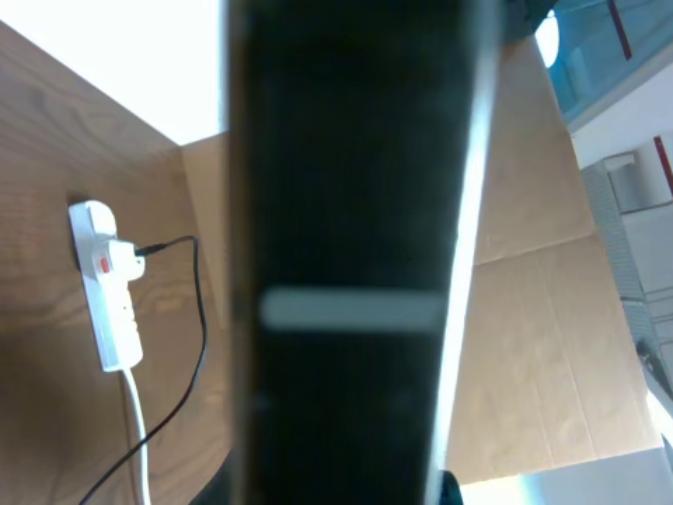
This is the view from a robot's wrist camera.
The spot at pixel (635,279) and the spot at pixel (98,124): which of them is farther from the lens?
the spot at pixel (635,279)

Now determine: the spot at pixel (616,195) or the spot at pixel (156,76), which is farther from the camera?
the spot at pixel (616,195)

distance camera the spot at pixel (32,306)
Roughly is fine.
~44 cm

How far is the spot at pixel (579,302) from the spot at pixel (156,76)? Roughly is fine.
~85 cm

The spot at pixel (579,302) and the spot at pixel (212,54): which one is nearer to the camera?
the spot at pixel (212,54)

